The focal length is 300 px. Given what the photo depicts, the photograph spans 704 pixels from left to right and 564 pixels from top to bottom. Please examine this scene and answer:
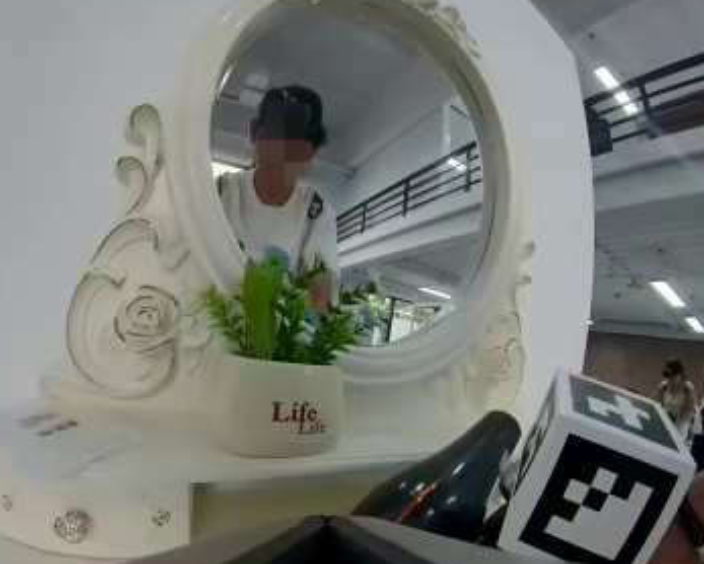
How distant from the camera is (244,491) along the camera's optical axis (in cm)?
19.9

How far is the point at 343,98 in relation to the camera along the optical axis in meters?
0.45

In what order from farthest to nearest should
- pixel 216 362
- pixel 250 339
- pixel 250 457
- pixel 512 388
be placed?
pixel 512 388, pixel 216 362, pixel 250 339, pixel 250 457

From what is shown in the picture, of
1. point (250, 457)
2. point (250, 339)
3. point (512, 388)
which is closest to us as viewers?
point (250, 457)

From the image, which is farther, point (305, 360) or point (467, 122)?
point (467, 122)

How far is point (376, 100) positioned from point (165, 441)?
0.54 meters

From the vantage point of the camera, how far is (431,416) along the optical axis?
0.42 metres

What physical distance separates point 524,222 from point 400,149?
0.838ft

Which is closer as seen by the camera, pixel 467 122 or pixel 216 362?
pixel 216 362

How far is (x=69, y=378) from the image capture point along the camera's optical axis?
0.23 m

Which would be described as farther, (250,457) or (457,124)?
(457,124)

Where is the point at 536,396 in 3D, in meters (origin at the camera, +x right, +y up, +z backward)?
(0.380, -0.213, -0.541)

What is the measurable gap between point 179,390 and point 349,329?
0.634 ft

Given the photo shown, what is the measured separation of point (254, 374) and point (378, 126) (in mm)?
421

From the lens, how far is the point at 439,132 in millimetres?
535

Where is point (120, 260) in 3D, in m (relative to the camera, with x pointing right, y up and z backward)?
(-0.231, 0.033, -0.270)

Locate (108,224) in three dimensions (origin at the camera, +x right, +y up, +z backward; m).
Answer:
(-0.243, 0.072, -0.268)

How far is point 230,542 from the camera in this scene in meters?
0.06

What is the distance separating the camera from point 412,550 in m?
0.06

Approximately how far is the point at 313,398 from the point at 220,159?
0.29 m

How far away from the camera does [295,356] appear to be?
0.861 feet

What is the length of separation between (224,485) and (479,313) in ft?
1.38

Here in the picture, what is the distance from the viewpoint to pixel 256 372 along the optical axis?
8.68 inches
